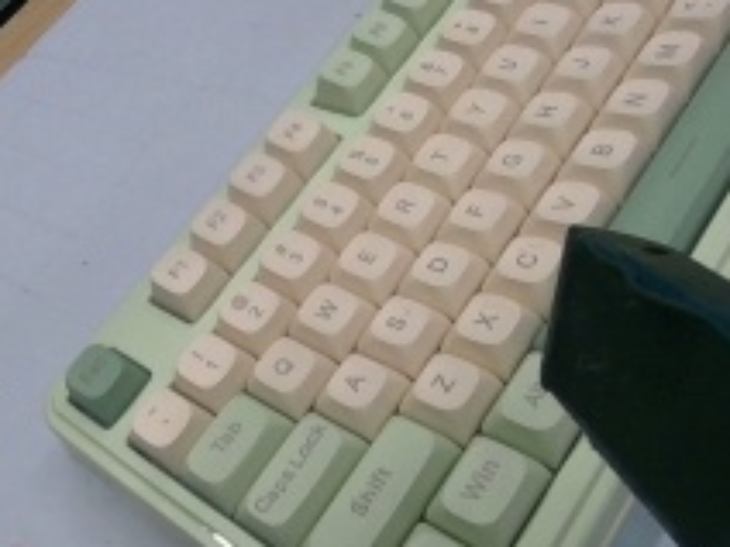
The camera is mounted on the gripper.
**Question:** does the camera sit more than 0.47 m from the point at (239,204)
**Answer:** no

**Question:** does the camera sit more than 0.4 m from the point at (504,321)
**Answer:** no

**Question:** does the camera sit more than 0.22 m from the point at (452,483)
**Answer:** no

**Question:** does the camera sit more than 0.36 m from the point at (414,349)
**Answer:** no

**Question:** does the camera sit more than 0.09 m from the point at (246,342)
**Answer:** yes

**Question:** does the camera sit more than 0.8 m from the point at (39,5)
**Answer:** no

